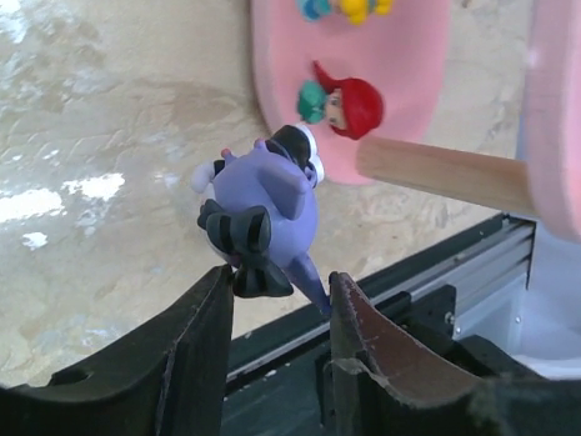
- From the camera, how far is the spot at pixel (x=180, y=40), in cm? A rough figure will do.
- Around 27 centimetres
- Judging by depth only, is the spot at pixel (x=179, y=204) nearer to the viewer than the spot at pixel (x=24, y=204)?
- No
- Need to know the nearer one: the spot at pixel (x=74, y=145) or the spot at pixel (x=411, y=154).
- The spot at pixel (x=74, y=145)
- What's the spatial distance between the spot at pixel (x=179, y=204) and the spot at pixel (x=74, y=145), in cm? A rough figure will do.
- Around 7 centimetres
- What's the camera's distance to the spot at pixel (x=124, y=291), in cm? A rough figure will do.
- Around 29 centimetres
